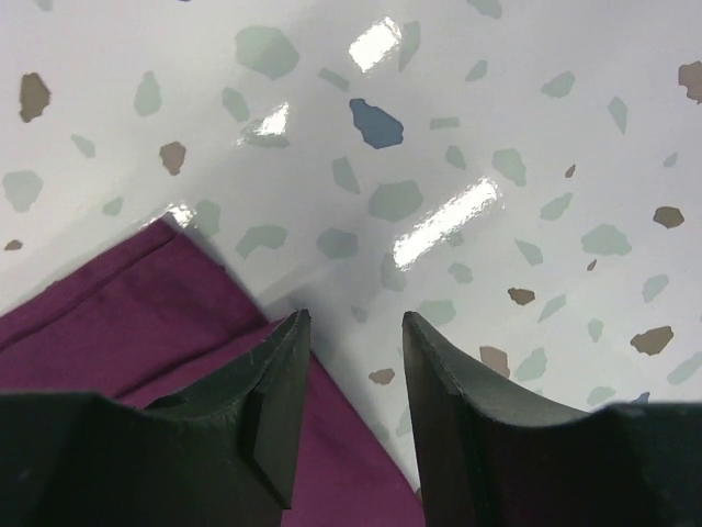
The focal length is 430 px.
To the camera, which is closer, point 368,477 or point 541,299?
point 541,299

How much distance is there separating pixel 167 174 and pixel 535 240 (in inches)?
5.51

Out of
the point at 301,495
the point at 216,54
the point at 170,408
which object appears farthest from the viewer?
the point at 301,495

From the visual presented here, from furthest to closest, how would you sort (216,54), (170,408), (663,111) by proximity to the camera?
(663,111) → (216,54) → (170,408)

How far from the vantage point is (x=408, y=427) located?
200mm

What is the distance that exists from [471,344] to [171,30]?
0.160m

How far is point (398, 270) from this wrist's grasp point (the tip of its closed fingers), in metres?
0.032

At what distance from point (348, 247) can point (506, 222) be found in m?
0.062

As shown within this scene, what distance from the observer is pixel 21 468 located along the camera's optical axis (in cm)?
3.1

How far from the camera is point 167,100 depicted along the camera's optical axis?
140mm

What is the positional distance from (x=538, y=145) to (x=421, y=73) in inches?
1.99

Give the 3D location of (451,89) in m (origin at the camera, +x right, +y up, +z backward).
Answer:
(0.031, 0.062, -0.147)

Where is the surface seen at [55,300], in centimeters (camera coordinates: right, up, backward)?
(-11.4, -1.1, -16.0)

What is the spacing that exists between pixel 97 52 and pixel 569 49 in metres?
0.155

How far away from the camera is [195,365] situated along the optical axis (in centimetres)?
17.3

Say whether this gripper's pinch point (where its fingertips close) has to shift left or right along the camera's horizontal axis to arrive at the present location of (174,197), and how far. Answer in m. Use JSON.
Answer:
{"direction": "left", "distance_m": 0.064}

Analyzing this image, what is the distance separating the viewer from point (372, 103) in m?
0.146

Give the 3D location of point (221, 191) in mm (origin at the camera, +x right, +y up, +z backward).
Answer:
(-49, 28, -152)

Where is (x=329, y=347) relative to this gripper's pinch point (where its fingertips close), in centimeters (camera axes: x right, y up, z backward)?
(-1.1, -1.4, -3.1)

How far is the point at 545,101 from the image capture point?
0.152 m

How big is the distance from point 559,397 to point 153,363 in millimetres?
182

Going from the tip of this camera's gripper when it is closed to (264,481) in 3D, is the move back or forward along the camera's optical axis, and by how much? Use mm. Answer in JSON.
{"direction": "back", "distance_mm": 69}

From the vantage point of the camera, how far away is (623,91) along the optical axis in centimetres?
15.3

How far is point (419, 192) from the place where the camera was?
0.159m

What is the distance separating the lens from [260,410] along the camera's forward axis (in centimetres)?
7.5

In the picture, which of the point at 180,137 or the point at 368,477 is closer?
the point at 180,137

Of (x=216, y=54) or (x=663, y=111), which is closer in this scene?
(x=216, y=54)
